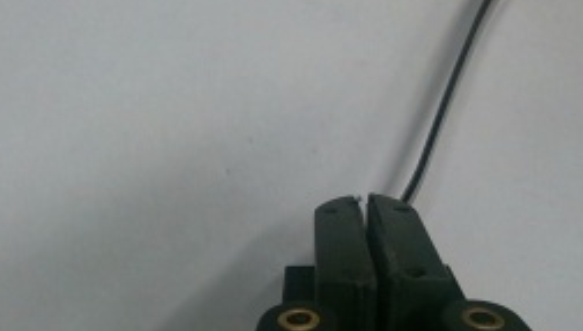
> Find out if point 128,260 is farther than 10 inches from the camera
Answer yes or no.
no
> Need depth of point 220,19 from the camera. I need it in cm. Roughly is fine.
18 centimeters, roughly.
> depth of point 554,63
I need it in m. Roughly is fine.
Looks like 0.19 meters.
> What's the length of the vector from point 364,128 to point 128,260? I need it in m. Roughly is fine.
approx 0.08 meters
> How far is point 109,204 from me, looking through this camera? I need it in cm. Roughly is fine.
The camera is 14 centimeters from point 109,204.
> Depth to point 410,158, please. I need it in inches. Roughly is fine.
Its depth is about 6 inches.
